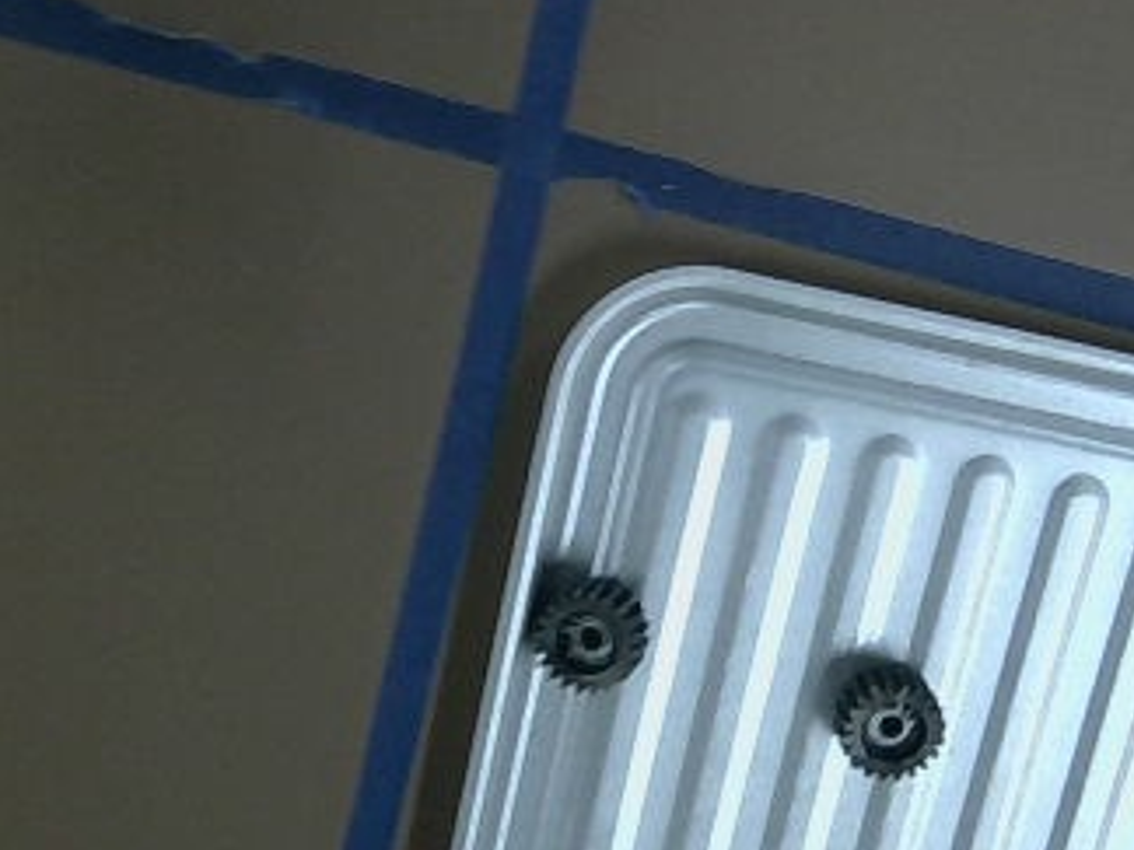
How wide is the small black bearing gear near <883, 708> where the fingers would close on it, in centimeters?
About 2 centimeters
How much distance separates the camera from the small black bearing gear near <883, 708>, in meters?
About 0.33 meters
